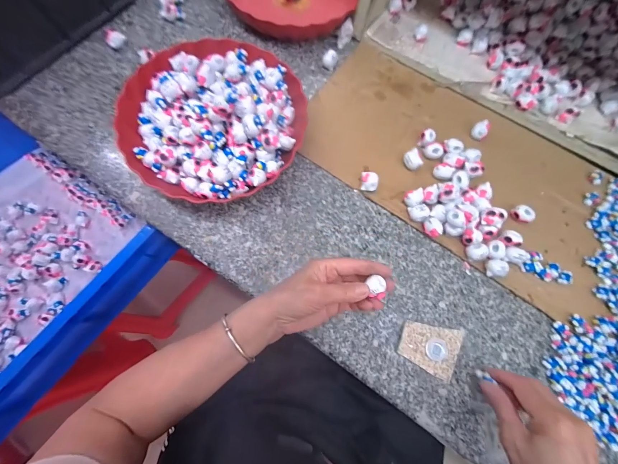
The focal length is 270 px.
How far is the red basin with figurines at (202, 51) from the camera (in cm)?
36.3
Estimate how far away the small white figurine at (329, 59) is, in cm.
43.6
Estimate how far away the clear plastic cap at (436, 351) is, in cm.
33.5
